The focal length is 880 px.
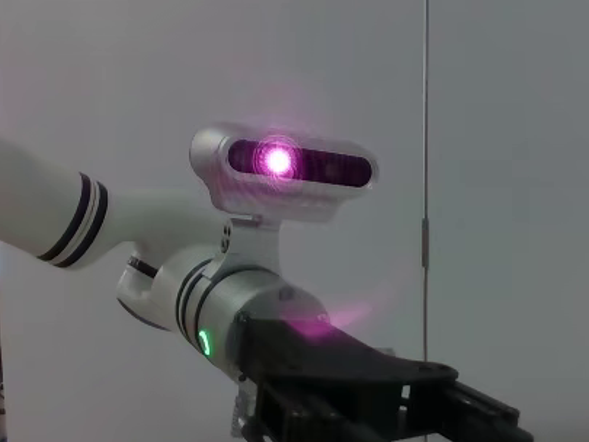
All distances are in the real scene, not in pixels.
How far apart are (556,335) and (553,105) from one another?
0.20 meters

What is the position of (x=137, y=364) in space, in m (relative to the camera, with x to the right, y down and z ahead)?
(-0.139, 0.127, 0.788)

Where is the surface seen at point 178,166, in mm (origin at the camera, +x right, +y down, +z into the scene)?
(-99, -47, 760)

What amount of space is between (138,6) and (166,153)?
4.83 inches

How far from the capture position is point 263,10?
738 millimetres

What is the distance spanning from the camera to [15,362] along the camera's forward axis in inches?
31.40

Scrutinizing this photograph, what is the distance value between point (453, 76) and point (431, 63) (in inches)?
0.85

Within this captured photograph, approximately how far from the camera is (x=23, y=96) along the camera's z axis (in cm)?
75.9

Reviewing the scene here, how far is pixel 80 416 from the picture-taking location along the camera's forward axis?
0.80m

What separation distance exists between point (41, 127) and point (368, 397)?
474 mm

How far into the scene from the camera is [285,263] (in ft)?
2.52

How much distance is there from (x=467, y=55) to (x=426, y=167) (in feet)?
0.33

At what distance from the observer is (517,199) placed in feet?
2.48

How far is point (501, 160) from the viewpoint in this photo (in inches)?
29.52

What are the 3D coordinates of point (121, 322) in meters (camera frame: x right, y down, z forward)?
(-0.152, 0.089, 0.783)

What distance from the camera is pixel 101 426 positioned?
2.619 feet

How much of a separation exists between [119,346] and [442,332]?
0.937ft

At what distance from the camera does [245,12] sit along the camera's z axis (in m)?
0.74
